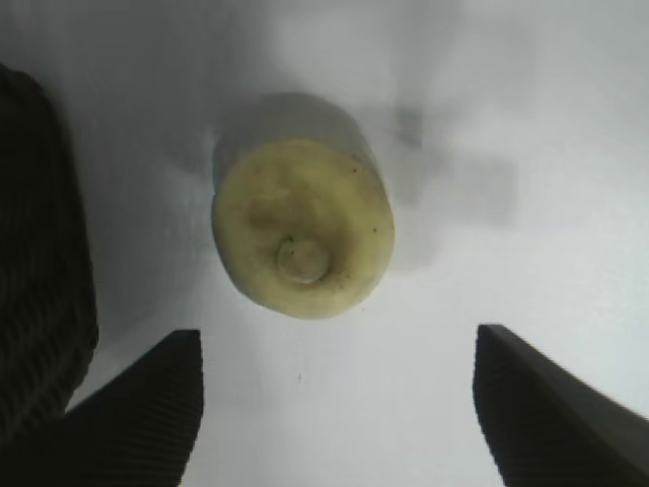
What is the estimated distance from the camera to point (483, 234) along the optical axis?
0.18m

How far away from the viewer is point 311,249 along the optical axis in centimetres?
15.6

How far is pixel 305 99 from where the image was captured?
18.2 centimetres

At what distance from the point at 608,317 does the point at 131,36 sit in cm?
19.7

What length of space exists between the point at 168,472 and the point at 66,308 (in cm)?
11.1

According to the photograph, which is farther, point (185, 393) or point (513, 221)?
point (513, 221)

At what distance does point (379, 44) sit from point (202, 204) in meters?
0.09

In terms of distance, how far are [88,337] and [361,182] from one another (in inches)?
4.95

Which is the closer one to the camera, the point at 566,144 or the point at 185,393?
the point at 185,393

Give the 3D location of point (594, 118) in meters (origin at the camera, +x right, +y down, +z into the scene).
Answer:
(0.086, -0.036, 0.169)

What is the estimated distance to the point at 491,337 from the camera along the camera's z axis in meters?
0.11

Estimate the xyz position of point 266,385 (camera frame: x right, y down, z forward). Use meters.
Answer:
(-0.025, 0.063, 0.213)

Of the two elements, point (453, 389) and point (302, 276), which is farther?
point (453, 389)

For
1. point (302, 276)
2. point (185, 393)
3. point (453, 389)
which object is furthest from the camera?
point (453, 389)

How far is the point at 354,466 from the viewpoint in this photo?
0.22 metres

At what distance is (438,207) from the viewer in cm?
18.4

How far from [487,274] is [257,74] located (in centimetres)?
10.8

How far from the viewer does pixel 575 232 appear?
0.585ft

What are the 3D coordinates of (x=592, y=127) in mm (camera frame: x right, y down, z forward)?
(85, -34, 169)

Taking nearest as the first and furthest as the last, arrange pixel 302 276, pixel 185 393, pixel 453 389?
pixel 185 393 → pixel 302 276 → pixel 453 389

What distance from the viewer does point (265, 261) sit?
157 mm

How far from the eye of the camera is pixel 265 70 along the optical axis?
7.18 inches

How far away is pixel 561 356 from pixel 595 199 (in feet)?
0.19
